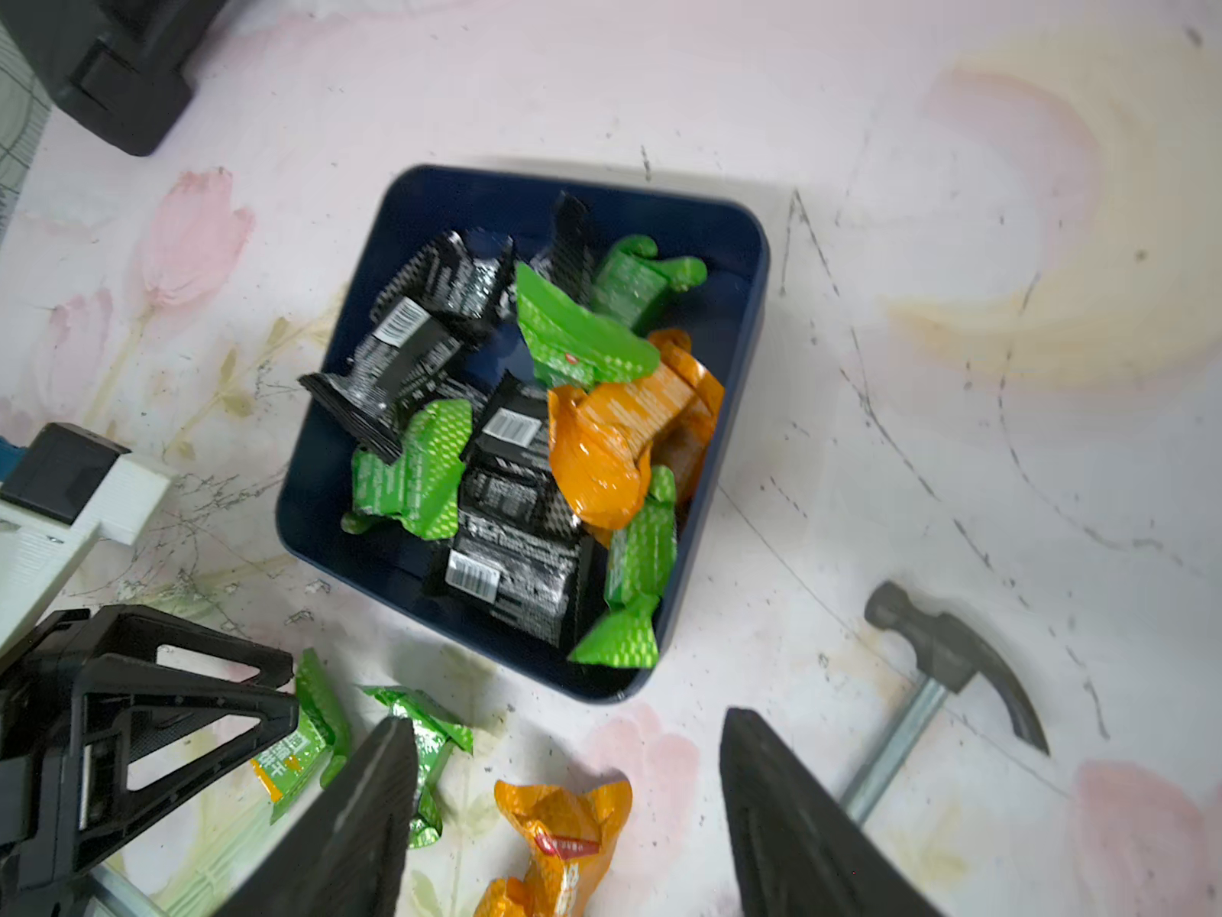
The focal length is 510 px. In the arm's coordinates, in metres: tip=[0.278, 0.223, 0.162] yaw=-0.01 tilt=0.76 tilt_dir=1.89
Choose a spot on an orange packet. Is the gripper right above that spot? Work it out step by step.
Orange packet: pixel (558, 834)
Going straight down, the gripper lands at: (640, 672)
Offset right in the picture ≈ -0.040 m
Offset up in the picture ≈ -0.063 m
Picture right, in the arm's axes = (cos(yaw), sin(yaw)) = (cos(-0.01), sin(-0.01)) = (1.000, -0.010)
Picture up, in the arm's axes = (-sin(yaw), cos(yaw)) = (0.010, 1.000)
Move = offset right · picture right + offset up · picture up = -0.040 · (1.000, -0.010) + (-0.063) · (0.010, 1.000) = (-0.041, -0.063) m
Target = tip + move = (0.278, 0.223) + (-0.041, -0.063) = (0.237, 0.160) m
Length of the move = √((-0.041)² + (-0.063)²) = 0.075 m
Lined up (within 0.02 m)? 0.075 ≥ 0.02, so no
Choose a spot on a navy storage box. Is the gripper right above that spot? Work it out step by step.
Navy storage box: pixel (663, 218)
Going straight down, the gripper lands at: (640, 672)
Offset right in the picture ≈ 0.013 m
Offset up in the picture ≈ 0.171 m
Picture right, in the arm's axes = (cos(yaw), sin(yaw)) = (cos(-0.01), sin(-0.01)) = (1.000, -0.010)
Picture up, in the arm's axes = (-sin(yaw), cos(yaw)) = (0.010, 1.000)
Move = offset right · picture right + offset up · picture up = 0.013 · (1.000, -0.010) + 0.171 · (0.010, 1.000) = (0.015, 0.171) m
Target = tip + move = (0.278, 0.223) + (0.015, 0.171) = (0.293, 0.394) m
Length of the move = √(0.015² + 0.171²) = 0.172 m
Lined up (within 0.02 m)? 0.172 ≥ 0.02, so no
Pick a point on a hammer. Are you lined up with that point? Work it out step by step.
Hammer: pixel (948, 642)
Going straight down, the gripper lands at: (640, 672)
Offset right in the picture ≈ 0.108 m
Offset up in the picture ≈ 0.010 m
Picture right, in the arm's axes = (cos(yaw), sin(yaw)) = (cos(-0.01), sin(-0.01)) = (1.000, -0.010)
Picture up, in the arm's axes = (-sin(yaw), cos(yaw)) = (0.010, 1.000)
Move = offset right · picture right + offset up · picture up = 0.108 · (1.000, -0.010) + 0.010 · (0.010, 1.000) = (0.108, 0.009) m
Target = tip + move = (0.278, 0.223) + (0.108, 0.009) = (0.386, 0.232) m
Length of the move = √(0.108² + 0.009²) = 0.108 m
Lined up (within 0.02 m)? 0.108 ≥ 0.02, so no
